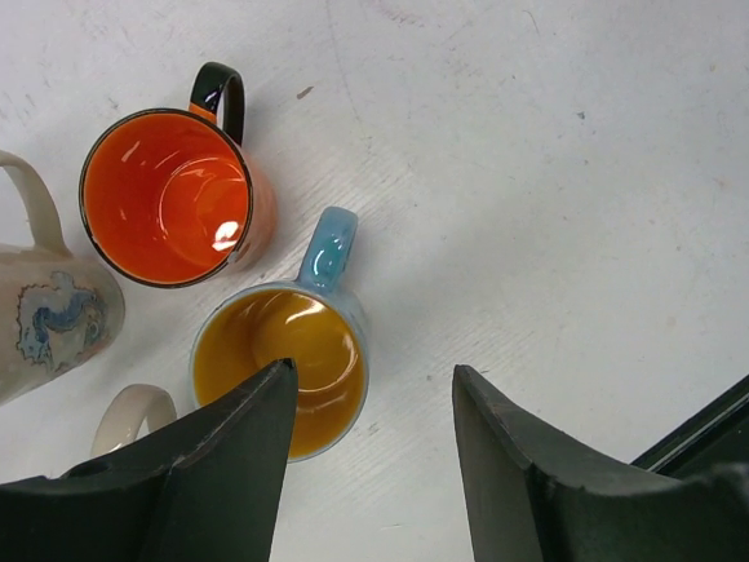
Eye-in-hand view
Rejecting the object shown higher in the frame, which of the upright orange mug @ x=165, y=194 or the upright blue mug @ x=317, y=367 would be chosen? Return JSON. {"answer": "the upright blue mug"}
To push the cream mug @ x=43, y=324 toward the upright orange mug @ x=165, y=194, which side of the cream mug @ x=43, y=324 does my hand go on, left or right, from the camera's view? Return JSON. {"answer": "left"}
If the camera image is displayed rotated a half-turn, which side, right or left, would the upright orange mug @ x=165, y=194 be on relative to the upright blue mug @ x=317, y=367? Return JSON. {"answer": "right"}
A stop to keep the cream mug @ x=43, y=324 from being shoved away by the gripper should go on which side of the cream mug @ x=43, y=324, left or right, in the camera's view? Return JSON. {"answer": "left"}
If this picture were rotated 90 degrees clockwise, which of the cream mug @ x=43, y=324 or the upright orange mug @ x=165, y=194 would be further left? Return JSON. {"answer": "the cream mug"}
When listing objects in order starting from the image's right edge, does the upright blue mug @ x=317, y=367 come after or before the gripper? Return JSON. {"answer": "after"}
